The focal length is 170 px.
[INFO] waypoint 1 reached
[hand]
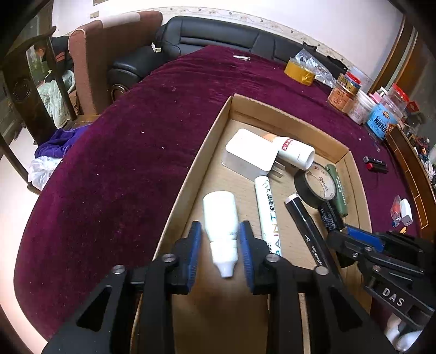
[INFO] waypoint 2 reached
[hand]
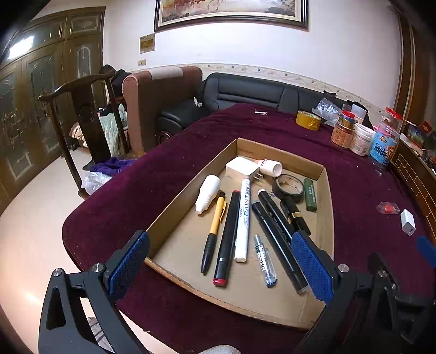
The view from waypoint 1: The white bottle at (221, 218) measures two centimetres across.
